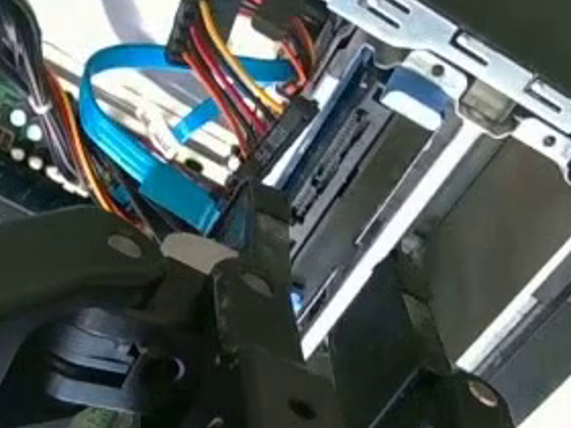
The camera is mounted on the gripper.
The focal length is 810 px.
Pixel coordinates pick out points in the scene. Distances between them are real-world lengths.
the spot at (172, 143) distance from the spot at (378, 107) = 13 centimetres
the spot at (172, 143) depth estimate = 33 centimetres
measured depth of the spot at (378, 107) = 22 centimetres
